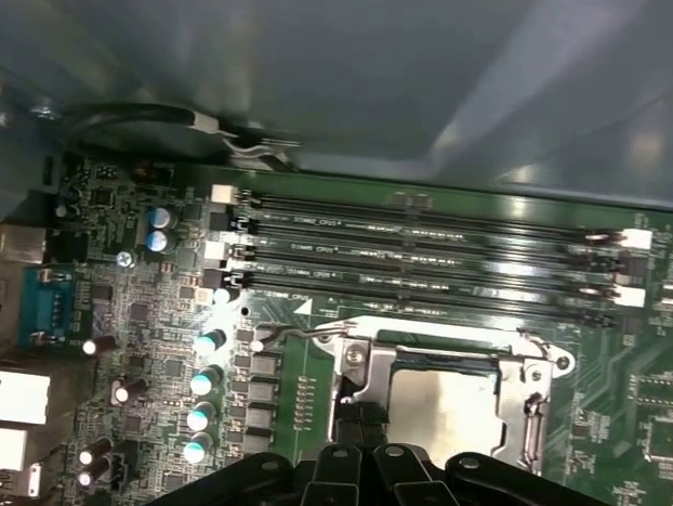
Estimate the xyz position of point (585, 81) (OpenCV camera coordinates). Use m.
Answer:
(0.043, -0.029, 0.073)

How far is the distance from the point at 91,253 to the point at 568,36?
0.18 meters

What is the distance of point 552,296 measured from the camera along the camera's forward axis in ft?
0.55

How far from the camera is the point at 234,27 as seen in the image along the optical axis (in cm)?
7.5

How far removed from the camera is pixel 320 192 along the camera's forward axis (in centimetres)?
16.9

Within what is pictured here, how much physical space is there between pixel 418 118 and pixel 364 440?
0.09 meters

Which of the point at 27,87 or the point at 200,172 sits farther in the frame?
the point at 200,172

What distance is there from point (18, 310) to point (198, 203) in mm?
78

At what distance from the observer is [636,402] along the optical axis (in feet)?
0.55

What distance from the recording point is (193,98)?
112mm

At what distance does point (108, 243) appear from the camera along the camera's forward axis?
0.564ft

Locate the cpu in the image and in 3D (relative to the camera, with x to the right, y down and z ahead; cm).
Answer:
[447, 410], at (4.2, 5.9, 16.1)

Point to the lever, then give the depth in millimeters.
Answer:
(297,332), 170 millimeters

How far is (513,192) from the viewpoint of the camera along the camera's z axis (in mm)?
167

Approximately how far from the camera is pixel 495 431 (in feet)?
0.53

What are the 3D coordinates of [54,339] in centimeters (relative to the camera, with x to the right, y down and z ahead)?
(-11.3, 3.5, 16.9)

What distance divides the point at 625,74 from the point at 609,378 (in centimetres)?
14.1

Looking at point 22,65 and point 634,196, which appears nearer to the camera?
point 22,65

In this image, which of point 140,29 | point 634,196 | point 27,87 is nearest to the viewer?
point 140,29
